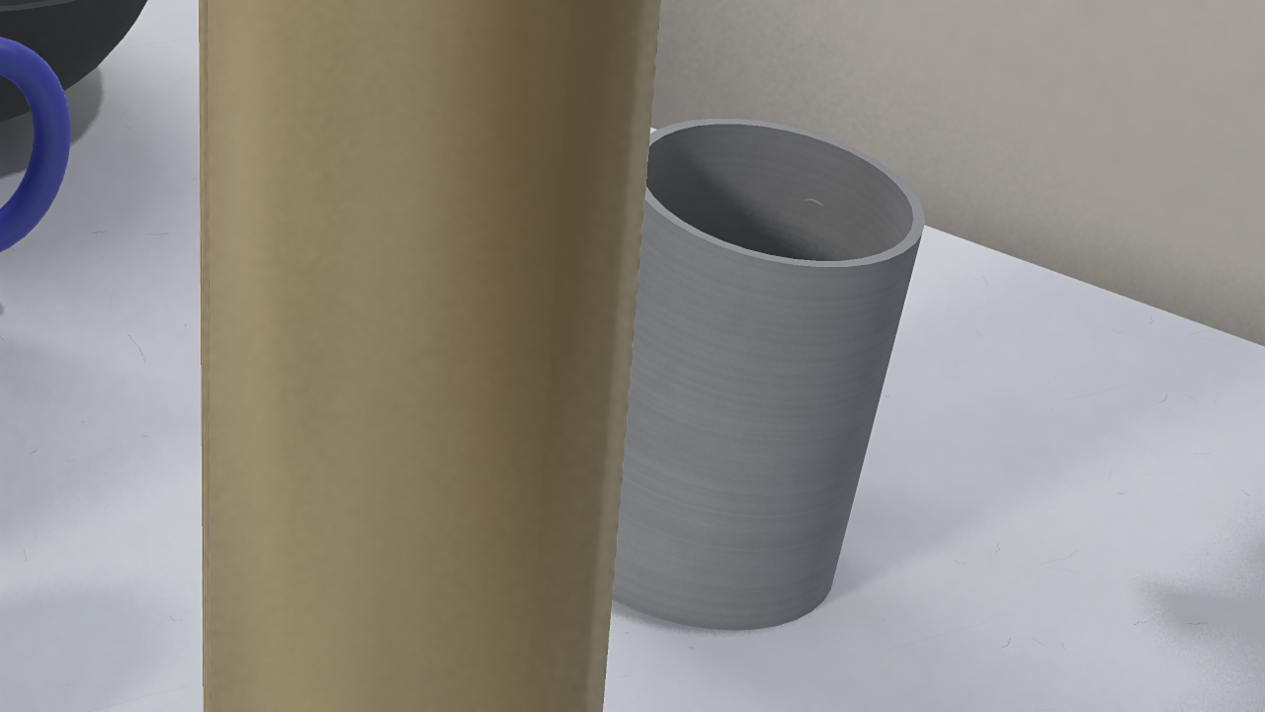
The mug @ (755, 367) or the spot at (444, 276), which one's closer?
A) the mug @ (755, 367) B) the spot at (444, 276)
B
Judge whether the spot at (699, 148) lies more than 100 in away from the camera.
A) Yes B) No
B
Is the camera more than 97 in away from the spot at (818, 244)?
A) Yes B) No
B
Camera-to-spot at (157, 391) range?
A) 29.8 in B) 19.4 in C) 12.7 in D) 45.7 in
D
